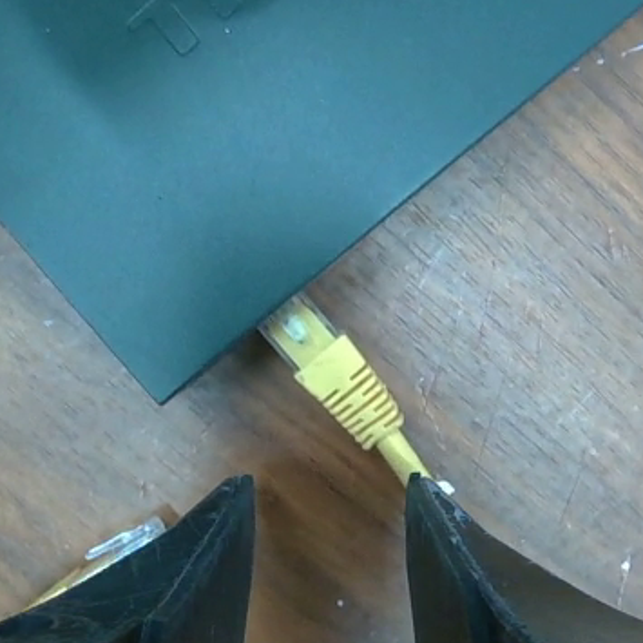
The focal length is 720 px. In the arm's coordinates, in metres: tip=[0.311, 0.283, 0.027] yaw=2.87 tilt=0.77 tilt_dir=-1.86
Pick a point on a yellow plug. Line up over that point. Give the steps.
Yellow plug: at (332, 374)
Spot straight below the gripper: (326, 479)
Error right in the image ≈ 0.001 m
Error up in the image ≈ 0.025 m
Image right, in the arm's axes = (cos(yaw), sin(yaw)) = (cos(2.87), sin(2.87)) = (-0.963, 0.268)
Image up, in the arm's axes = (-sin(yaw), cos(yaw)) = (-0.268, -0.963)
Move = error right * image right + error up * image up = 0.001 * (-0.963, 0.268) + 0.025 * (-0.268, -0.963) = (-0.008, -0.024) m
New position = tip + move = (0.311, 0.283) + (-0.008, -0.024) = (0.303, 0.259) m
Distance to move = sqrt((-0.008)^2 + (-0.024)^2) = 0.025 m
Lined up already (within 0.02 m)? 0.025 >= 0.02, so no
